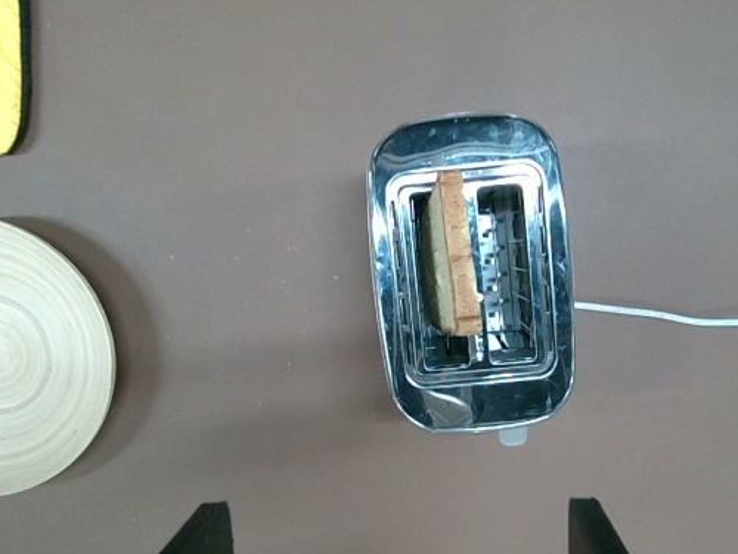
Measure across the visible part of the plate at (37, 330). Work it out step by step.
True span ~ 27.0 cm
Edge pixels: (39, 238), (39, 483)
Span in the image = 483 - 238 = 245 px
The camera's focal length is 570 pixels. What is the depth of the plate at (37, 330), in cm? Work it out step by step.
Depth = focal length * true span / span in the image = 570 * 27.0 / 245 = 62.8 cm
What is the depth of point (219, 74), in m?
0.600
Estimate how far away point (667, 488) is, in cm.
64.3
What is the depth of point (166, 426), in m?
0.639
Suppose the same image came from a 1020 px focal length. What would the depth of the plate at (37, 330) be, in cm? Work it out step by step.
Depth = focal length * true span / span in the image = 1020 * 27.0 / 245 = 112.4 cm
